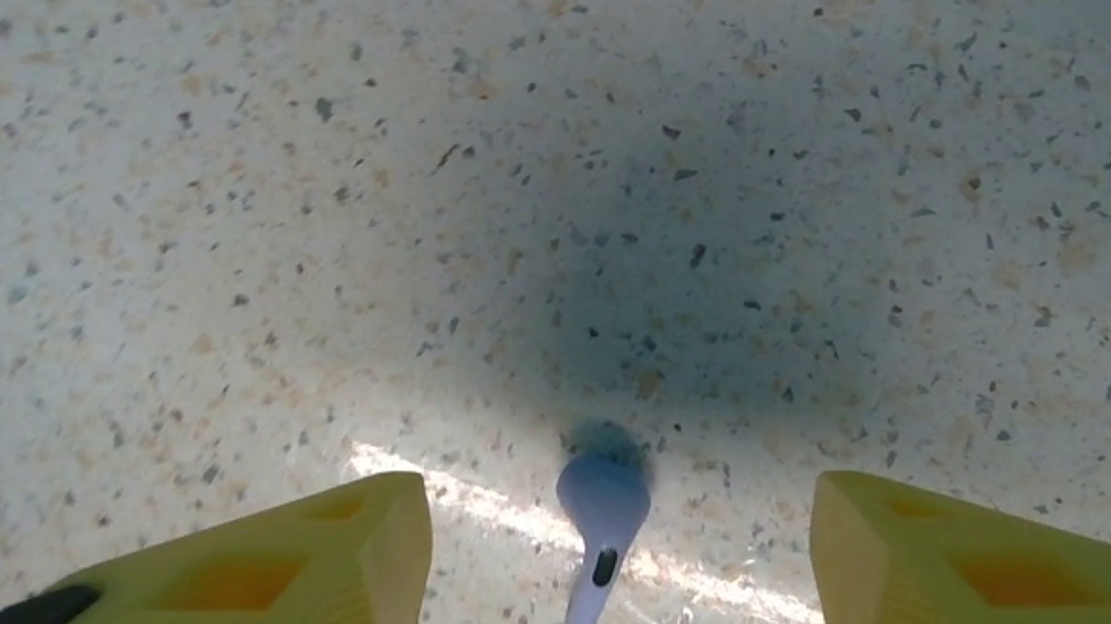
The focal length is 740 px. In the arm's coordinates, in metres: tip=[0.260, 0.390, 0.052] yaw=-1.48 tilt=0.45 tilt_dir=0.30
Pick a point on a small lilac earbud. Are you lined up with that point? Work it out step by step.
Small lilac earbud: pixel (602, 492)
Where the gripper would land: (640, 423)
Error right in the picture: about -0.007 m
Error up in the picture: about -0.009 m
Picture right, in the arm's axes = (cos(yaw), sin(yaw)) = (cos(-1.48), sin(-1.48)) = (0.091, -0.996)
Picture up, in the arm's axes = (-sin(yaw), cos(yaw)) = (0.996, 0.091)
Move = error right * picture right + error up * picture up = -0.007 * (0.091, -0.996) + (-0.009) * (0.996, 0.091) = (-0.010, 0.006) m
Goal = tip + move = (0.260, 0.390) + (-0.010, 0.006) = (0.250, 0.396) m
Length of the move = sqrt((-0.010)^2 + 0.006^2) = 0.012 m
Lined up (within 0.02 m)? 0.012 < 0.02, so yes
